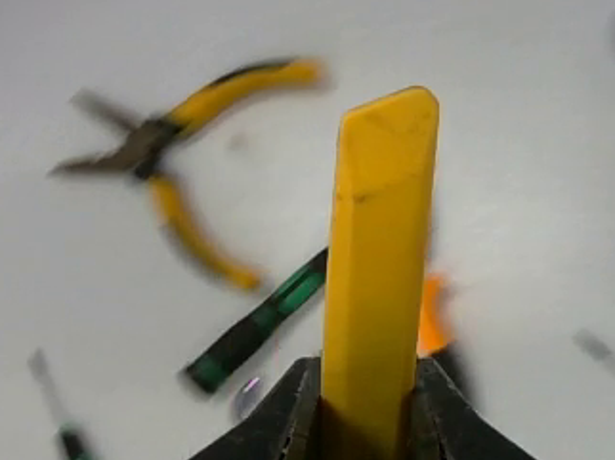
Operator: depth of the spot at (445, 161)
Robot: 326 mm
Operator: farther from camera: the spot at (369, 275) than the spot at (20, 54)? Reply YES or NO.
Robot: NO
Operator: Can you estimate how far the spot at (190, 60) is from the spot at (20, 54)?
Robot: 122 mm
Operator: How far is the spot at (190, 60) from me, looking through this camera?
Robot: 401 mm
